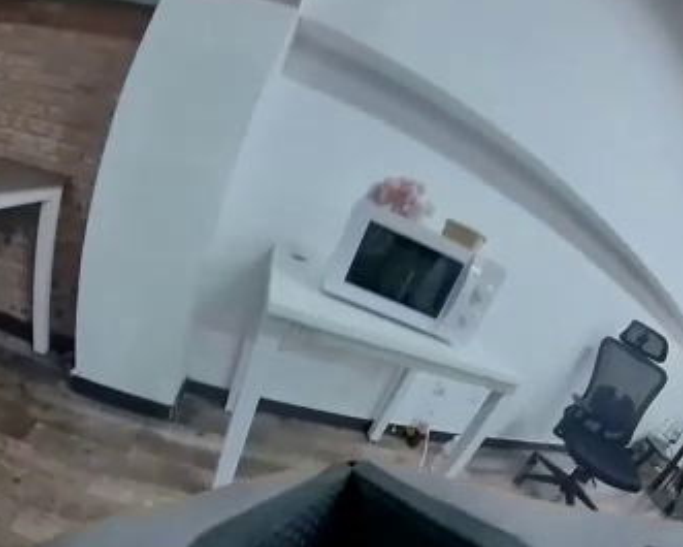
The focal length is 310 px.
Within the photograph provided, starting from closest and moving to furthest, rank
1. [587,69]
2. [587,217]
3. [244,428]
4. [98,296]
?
[244,428], [98,296], [587,69], [587,217]

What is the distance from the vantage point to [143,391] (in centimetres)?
103.1

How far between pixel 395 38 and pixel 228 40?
20.64 inches

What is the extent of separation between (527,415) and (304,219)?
1.878 m

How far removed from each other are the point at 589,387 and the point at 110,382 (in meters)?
2.549

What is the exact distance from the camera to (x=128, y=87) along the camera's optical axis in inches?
31.10

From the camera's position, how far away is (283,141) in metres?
1.088

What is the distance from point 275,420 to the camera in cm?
134.4

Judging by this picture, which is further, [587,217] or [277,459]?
[587,217]

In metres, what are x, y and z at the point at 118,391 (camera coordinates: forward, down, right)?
(0.998, 0.430, -0.865)

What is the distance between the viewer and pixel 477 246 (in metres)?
0.785

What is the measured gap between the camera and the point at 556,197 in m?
1.338

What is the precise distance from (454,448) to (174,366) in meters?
1.053

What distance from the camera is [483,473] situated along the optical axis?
4.797 feet

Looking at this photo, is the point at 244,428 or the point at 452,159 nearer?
the point at 244,428

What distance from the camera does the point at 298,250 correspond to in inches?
47.12

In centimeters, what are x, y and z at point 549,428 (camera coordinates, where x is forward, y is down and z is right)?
(185.8, 110.8, 155.2)

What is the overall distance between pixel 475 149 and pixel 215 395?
155.4cm

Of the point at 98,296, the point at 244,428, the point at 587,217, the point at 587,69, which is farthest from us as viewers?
the point at 587,217

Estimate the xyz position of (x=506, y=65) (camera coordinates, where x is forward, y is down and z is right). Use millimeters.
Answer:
(1003, -803, 608)

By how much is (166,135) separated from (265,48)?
0.389 meters

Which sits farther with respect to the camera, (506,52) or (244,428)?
(506,52)

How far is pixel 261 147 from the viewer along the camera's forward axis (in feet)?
3.542
